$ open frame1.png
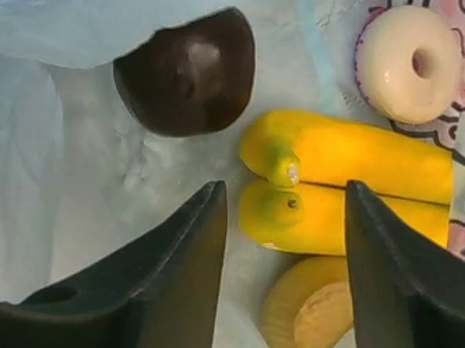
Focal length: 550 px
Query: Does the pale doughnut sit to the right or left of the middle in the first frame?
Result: right
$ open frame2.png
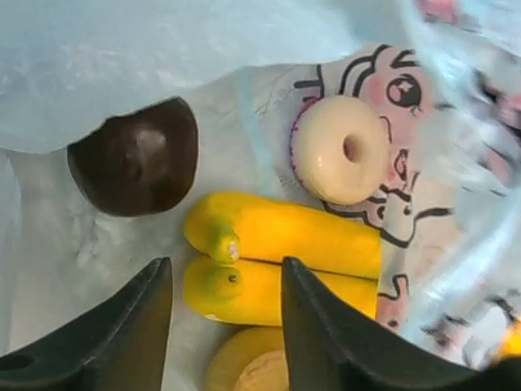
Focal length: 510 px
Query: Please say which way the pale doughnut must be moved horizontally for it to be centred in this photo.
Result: left
